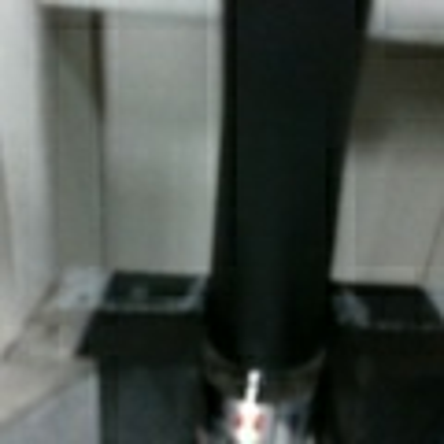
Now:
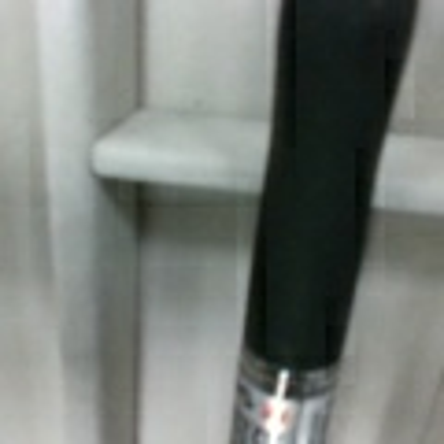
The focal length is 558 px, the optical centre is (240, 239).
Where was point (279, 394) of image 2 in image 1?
moved
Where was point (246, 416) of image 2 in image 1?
moved
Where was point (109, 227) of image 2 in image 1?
[59, 84]
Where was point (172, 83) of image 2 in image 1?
out of view
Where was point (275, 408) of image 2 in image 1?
moved
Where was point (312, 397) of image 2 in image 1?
moved
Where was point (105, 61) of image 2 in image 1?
out of view
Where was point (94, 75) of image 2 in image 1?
out of view
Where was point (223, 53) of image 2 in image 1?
out of view
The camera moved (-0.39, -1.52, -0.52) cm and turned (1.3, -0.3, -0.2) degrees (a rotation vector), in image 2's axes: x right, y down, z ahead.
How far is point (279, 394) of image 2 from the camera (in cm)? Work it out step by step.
In image 1: it moved, so can't triangulate
Depth by eye ≈ 5.9 cm
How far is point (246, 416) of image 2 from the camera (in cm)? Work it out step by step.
In image 1: it moved, so can't triangulate
Depth by eye ≈ 6.3 cm
